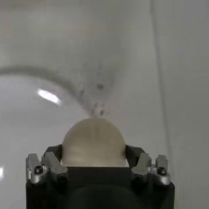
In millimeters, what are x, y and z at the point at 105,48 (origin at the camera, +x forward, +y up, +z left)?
(422, 126, -1)

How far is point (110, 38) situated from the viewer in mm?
428

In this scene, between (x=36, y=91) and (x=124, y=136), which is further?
(x=124, y=136)

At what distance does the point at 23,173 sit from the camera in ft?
1.12

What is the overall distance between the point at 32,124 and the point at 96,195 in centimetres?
26.6

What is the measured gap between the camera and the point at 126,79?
43.3 centimetres

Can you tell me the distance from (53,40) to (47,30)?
0.03m

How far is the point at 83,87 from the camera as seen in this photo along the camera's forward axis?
39.8 cm

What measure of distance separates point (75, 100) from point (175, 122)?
0.807 feet

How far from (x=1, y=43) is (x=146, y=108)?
1.120 feet

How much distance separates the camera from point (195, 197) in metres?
0.46

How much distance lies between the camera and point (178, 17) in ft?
1.62

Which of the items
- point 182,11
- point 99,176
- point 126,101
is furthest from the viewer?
point 182,11

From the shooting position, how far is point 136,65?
0.44m

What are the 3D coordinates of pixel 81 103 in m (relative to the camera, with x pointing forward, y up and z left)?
(0.393, 0.002, 0.050)

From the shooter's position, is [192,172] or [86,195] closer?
[86,195]

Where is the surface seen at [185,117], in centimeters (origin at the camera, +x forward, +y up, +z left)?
(47.3, -3.1, -19.6)

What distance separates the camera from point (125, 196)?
130 millimetres

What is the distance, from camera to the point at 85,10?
0.41m

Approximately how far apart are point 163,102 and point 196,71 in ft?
0.43

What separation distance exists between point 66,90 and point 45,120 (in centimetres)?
7.6

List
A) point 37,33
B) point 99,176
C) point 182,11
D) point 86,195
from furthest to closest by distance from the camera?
point 182,11
point 37,33
point 99,176
point 86,195

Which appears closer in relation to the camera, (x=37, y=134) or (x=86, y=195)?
(x=86, y=195)
